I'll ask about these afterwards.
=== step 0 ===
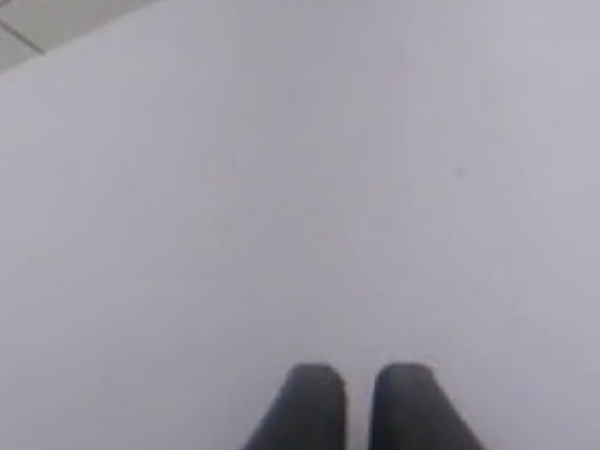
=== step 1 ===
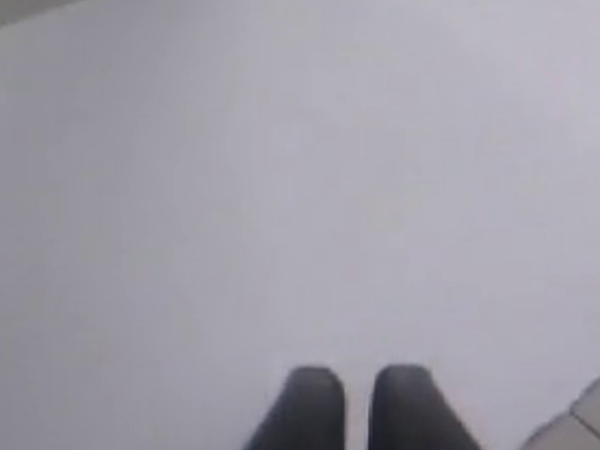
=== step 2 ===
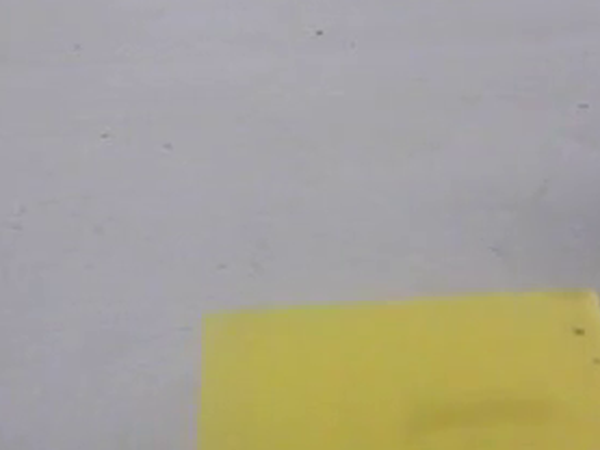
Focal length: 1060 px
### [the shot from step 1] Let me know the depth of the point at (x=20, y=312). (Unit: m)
It's roughly 0.153 meters from the lens.

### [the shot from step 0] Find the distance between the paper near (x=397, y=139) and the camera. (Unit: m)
The depth is 0.160 meters.

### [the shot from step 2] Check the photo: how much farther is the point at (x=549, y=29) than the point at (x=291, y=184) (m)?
0.046 meters, approximately.

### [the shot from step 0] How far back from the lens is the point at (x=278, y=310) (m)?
Roughly 0.144 meters from the viewpoint.

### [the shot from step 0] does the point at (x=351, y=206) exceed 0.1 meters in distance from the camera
yes

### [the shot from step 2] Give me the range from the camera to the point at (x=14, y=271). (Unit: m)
The depth is 0.258 meters.

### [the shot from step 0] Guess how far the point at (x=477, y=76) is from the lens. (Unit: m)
Estimated at 0.167 meters.

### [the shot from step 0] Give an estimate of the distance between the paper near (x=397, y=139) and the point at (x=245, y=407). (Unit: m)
It's about 0.048 meters.

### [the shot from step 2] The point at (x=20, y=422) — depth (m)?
The depth is 0.226 meters.

